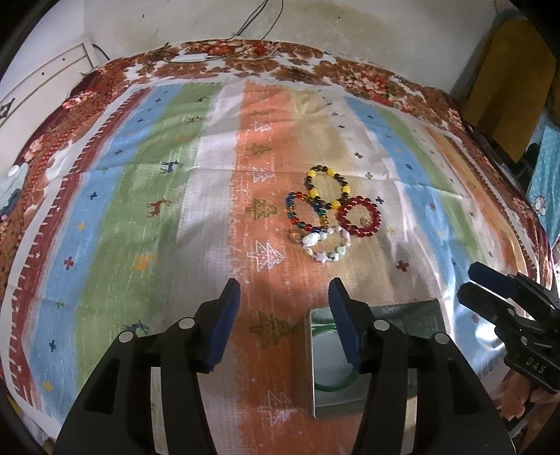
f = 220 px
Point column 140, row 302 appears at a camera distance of 18.0 cm.
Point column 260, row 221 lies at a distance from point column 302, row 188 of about 9.2 cm.
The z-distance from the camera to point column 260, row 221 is 27.0 cm.
